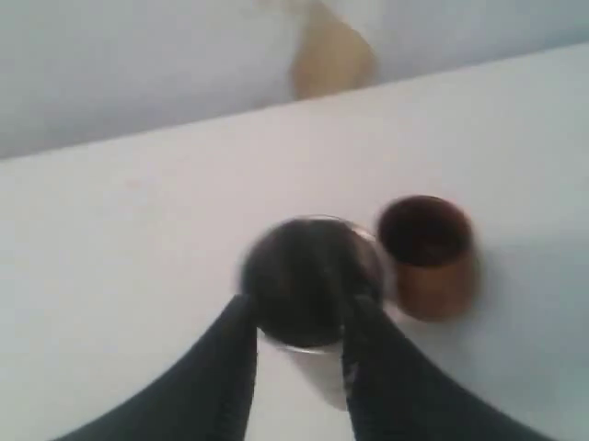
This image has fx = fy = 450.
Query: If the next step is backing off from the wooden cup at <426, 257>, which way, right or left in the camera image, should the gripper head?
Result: Left.
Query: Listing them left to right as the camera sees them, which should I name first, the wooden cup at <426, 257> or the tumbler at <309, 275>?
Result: The tumbler.
